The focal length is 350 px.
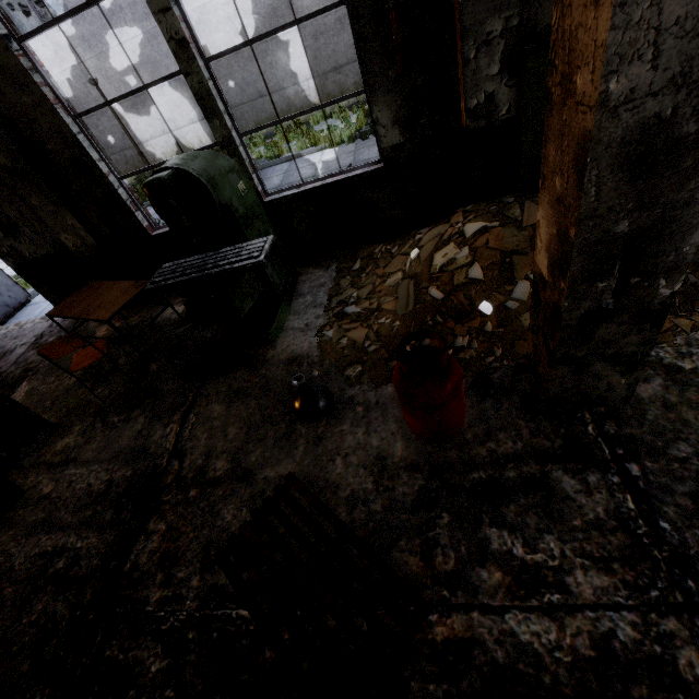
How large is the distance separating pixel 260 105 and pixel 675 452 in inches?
591

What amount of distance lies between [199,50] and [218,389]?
3.80 m

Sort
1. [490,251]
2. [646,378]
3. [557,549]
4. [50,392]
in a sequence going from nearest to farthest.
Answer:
[557,549]
[646,378]
[490,251]
[50,392]

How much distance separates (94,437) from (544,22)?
6551mm

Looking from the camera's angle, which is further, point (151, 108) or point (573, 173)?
point (151, 108)

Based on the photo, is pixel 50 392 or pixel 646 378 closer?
pixel 646 378

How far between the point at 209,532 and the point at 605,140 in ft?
11.4

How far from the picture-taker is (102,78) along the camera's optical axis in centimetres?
1231

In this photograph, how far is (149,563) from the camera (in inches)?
110

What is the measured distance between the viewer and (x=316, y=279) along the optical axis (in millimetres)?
5055

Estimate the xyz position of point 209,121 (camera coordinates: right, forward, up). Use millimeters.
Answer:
(-1722, 4289, 2795)

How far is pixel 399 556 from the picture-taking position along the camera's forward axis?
231 centimetres

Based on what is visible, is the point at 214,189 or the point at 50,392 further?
the point at 50,392

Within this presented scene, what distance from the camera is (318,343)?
159 inches

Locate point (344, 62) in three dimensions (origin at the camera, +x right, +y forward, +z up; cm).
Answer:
(-16, 1161, 952)

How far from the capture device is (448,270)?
3611 mm

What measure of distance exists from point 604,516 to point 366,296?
3.07m

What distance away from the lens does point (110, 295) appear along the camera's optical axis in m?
4.77

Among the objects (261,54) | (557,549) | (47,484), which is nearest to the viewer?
(557,549)

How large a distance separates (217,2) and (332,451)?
569 inches

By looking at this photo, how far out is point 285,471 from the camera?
3.01 metres

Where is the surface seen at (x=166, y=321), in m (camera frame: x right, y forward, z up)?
(-2.88, 5.50, 0.44)

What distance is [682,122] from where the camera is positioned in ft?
4.33
